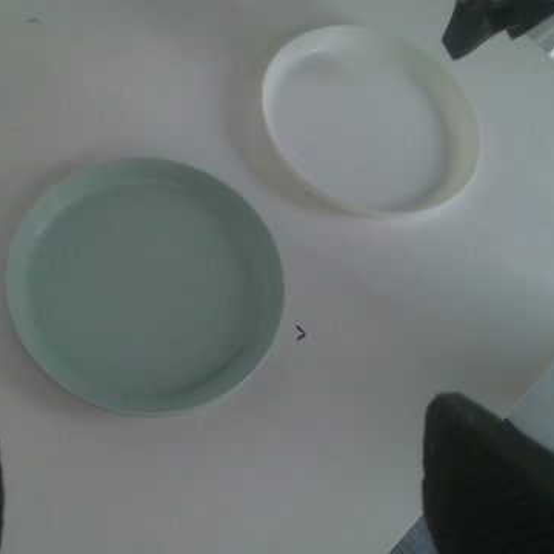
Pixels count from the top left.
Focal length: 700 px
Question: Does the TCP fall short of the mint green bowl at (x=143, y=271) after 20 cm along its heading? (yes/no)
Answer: Yes.

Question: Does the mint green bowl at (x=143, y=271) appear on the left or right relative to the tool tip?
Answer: Left.

